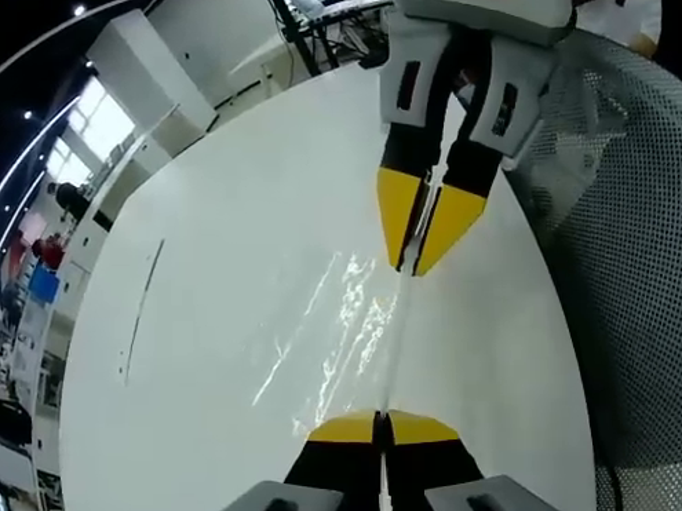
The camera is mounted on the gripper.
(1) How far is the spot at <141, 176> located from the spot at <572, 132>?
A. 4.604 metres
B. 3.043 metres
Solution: B. 3.043 metres
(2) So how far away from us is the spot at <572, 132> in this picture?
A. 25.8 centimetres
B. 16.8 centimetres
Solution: B. 16.8 centimetres
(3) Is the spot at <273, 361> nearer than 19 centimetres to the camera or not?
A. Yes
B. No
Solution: B. No
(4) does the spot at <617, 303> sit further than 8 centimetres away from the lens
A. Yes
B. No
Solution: A. Yes
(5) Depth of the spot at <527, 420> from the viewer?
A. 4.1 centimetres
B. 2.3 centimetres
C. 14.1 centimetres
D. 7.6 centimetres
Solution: C. 14.1 centimetres
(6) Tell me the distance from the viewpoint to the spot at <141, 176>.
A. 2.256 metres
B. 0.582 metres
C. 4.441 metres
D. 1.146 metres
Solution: A. 2.256 metres
